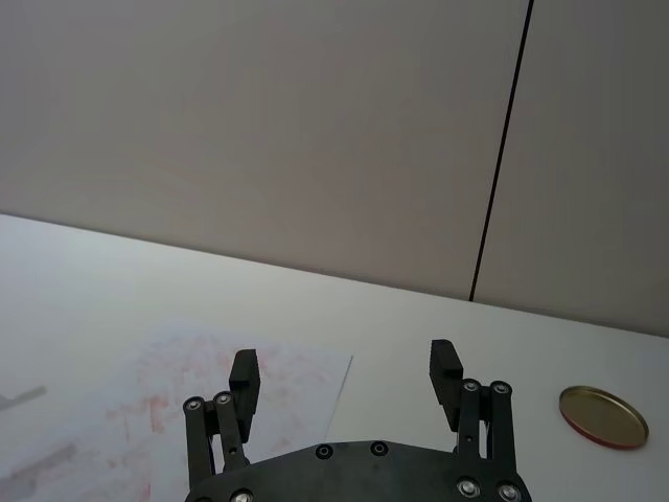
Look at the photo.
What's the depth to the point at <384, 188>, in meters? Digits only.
0.492
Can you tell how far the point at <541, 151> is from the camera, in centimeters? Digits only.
42.7
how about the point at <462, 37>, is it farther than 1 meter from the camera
no
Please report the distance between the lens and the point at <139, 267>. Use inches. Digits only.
21.6
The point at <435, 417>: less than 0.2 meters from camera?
no
